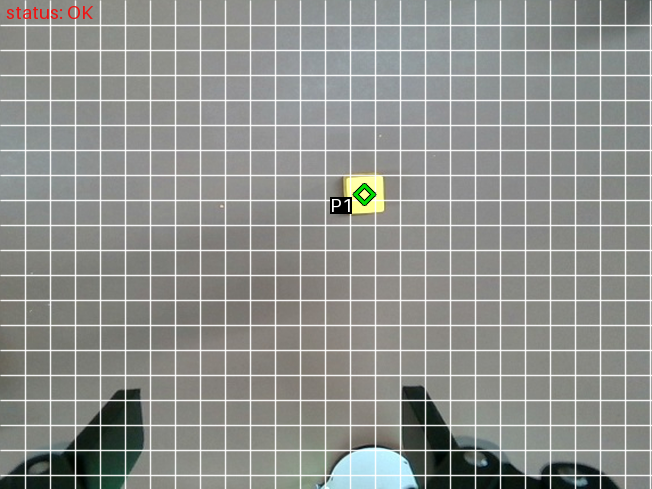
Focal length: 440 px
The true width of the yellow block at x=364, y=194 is 56 millimetres.
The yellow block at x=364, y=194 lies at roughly 591 millimetres from the camera.
